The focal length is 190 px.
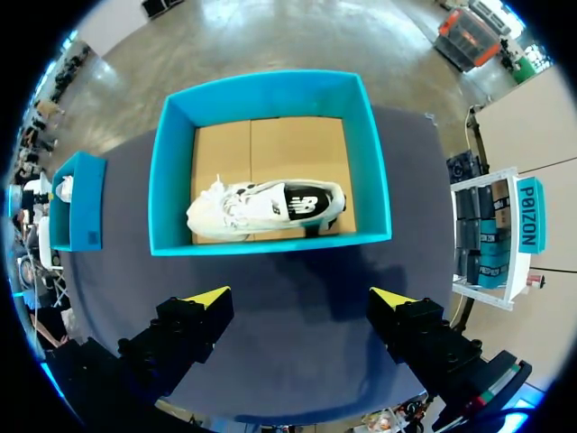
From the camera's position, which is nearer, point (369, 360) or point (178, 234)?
point (178, 234)

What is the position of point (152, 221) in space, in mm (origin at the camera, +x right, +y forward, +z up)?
(-236, 235, 1)

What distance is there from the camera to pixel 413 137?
41.1 cm

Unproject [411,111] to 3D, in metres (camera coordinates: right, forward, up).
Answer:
(0.322, 0.417, 0.322)

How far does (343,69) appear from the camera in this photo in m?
1.27

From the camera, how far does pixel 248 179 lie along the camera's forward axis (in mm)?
380

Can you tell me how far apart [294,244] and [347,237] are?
7.6cm

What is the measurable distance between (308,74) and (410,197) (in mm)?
351

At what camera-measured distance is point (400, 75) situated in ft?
4.27

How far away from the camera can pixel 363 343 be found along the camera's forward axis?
38.2 cm

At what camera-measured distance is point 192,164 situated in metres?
0.37

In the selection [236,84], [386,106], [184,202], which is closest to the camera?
[236,84]

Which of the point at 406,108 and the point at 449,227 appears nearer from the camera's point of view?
the point at 449,227

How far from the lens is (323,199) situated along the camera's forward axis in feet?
1.08

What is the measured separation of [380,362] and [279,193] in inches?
19.80

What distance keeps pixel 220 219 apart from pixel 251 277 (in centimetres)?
15.0

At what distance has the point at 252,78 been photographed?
0.837 feet

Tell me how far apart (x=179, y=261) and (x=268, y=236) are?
22.2 centimetres

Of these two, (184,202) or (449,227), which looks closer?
(184,202)

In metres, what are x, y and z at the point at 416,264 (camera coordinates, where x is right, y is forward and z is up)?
(0.285, 0.397, -0.106)

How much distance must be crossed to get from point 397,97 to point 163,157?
1.81 m

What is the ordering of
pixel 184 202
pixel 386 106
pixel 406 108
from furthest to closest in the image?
pixel 406 108 > pixel 386 106 > pixel 184 202

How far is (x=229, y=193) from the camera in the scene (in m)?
0.29
